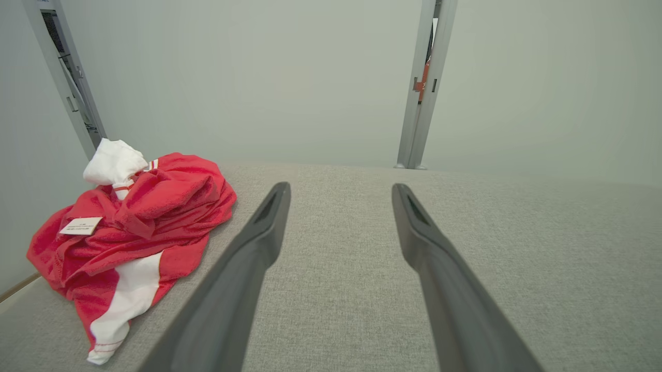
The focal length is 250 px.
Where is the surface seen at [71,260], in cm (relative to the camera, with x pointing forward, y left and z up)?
(22.4, 24.3, -7.8)

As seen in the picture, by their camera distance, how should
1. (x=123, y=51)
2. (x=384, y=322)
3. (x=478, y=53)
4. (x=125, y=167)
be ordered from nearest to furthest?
(x=384, y=322)
(x=125, y=167)
(x=478, y=53)
(x=123, y=51)

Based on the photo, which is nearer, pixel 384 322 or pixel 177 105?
pixel 384 322

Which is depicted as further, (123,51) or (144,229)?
(123,51)

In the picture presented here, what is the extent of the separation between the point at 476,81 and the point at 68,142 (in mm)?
1020

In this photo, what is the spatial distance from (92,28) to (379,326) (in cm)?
99.2

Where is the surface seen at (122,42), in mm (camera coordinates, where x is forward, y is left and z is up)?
(674, 578, 379)

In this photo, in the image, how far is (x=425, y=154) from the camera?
30.60 inches

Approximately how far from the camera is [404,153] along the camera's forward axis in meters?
0.785

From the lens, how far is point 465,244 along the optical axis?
0.301 metres

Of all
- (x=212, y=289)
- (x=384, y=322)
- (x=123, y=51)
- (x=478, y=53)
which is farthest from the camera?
(x=123, y=51)

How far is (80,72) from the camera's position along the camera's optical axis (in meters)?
0.717

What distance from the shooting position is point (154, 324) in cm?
21.6

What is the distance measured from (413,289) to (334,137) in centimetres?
57.6

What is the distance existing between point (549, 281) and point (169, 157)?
57.7cm

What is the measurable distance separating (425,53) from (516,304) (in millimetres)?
611

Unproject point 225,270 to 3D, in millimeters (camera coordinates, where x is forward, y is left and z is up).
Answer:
(65, 27, -24)

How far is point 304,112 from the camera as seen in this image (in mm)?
741

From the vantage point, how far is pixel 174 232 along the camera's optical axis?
0.267m

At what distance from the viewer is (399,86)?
68.8 cm

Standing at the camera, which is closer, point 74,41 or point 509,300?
point 509,300

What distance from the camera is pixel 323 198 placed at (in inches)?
15.07

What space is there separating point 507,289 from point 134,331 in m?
0.352
